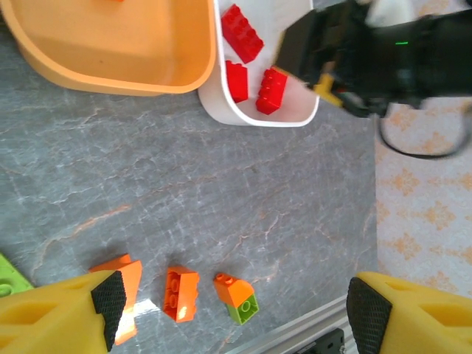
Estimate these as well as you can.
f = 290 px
[request] Is the green cube near column 241, row 313 beyond where the jaws end up after a 40 centimetres advance along their pointing direction? Write 1 for yes and 0 for no.
[reply] 0
[request] How far forward, along the gripper's axis, is the orange block near column 233, row 290 from the tips of the jaws? Use a full sentence.
[reply] Along where the gripper points, the separation between its tips and the orange block near column 233, row 290 is 17 centimetres.
[request] How far is the green cube near column 241, row 313 from the tool's pointing line, up or down, in the wrist camera image? Use a full sentence.
[reply] In the end effector frame, the vertical misalignment between the approach axis and the green cube near column 241, row 313 is 24 centimetres down.
